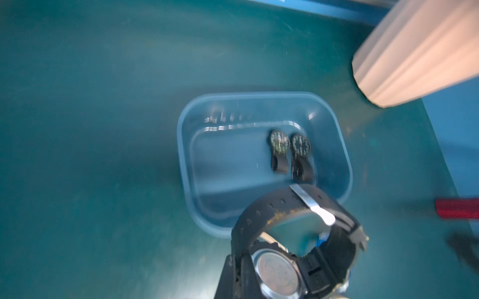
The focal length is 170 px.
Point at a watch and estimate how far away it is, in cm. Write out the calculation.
Location: (278, 137)
Opposite edges: (279, 129), (279, 172)
Apparent size = 172 − 129 = 43 px
Actual size ≈ 7.1 cm
Depth = focal length × actual size / apparent size = 170 × 7.1 / 43 = 28.1 cm
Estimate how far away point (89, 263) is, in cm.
19.6
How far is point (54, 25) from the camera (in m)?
0.240
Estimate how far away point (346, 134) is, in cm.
35.0
